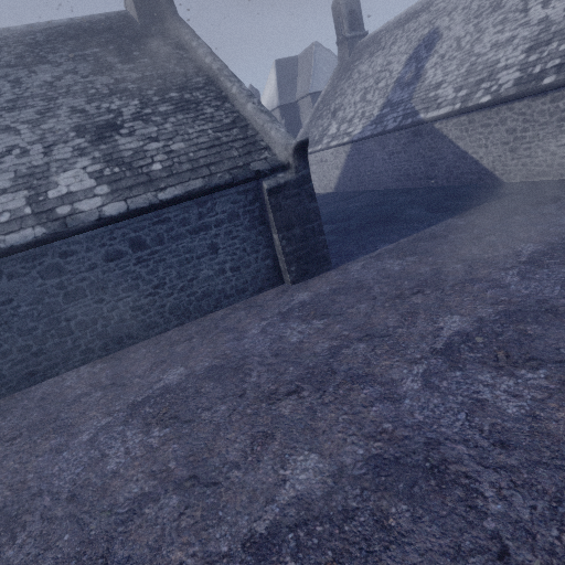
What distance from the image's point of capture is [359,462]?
3.64m

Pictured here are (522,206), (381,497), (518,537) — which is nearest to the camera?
(518,537)

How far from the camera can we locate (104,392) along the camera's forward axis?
6.24 m

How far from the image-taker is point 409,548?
282 centimetres

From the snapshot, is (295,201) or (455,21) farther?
(455,21)

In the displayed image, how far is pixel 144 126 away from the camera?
340 inches

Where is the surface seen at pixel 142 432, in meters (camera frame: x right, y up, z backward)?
(-1.99, -2.11, -4.92)

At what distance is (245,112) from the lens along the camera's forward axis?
9154 millimetres

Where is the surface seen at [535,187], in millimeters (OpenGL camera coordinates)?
(8002, 3049, -11696)

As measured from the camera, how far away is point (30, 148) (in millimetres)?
7850

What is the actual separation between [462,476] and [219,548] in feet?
7.42

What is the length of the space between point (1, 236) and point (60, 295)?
1525 millimetres

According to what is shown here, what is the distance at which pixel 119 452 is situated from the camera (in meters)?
4.62

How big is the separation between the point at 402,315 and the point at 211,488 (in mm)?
4067

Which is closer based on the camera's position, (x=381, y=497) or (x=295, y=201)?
(x=381, y=497)

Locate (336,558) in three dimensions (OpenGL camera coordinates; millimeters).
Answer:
(415, -2187, -2860)

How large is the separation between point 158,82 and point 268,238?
5.61m

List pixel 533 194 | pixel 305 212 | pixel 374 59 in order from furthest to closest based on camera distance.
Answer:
pixel 374 59 → pixel 533 194 → pixel 305 212

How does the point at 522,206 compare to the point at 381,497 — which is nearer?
the point at 381,497

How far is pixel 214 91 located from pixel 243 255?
490 cm

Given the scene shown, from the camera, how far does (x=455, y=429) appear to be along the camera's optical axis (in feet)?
12.3

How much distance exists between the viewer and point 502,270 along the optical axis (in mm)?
6817

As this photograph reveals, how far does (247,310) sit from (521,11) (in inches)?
595
